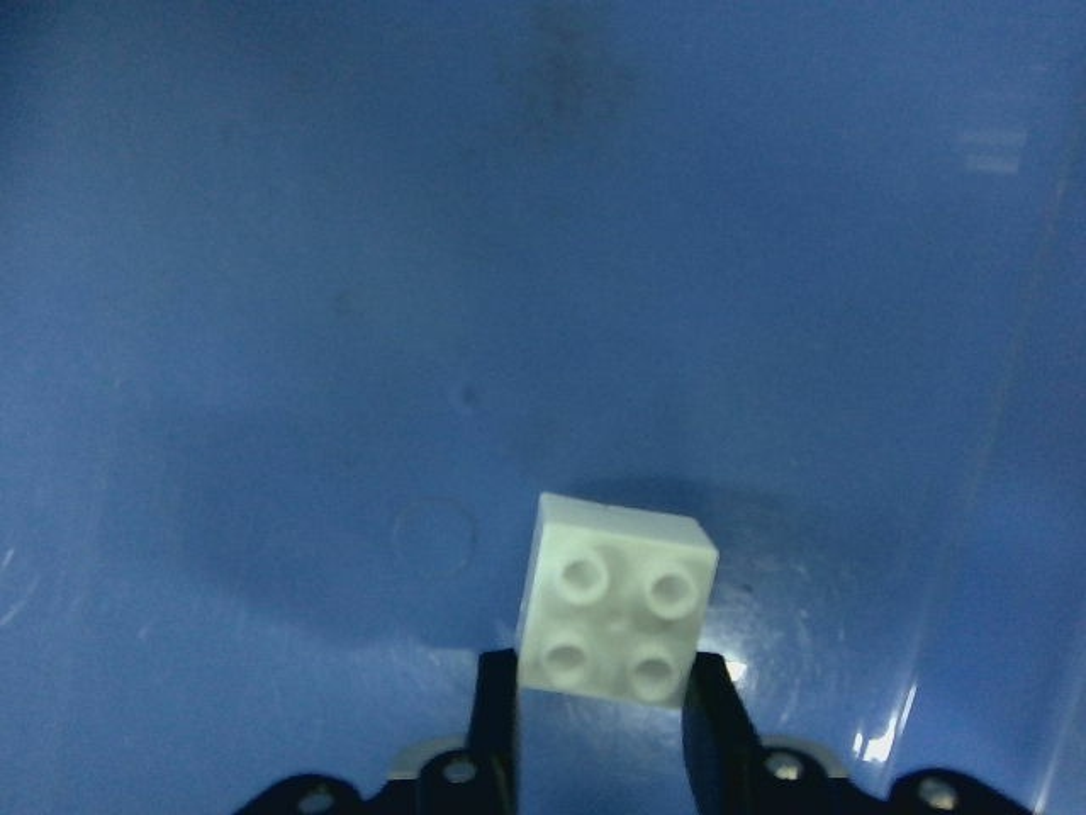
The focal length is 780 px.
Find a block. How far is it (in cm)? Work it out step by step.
Location: (620, 578)
Edge pixels: (600, 697), (632, 510)
Apparent size = √((632 − 600)² + (697 − 510)²) = 190 px
Actual size ≈ 3.5 cm
Distance from the camera = focal length × actual size / apparent size = 780 × 3.5 / 190 = 14.4 cm
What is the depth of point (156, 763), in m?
0.161
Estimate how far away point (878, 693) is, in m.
0.173
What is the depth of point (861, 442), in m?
0.165
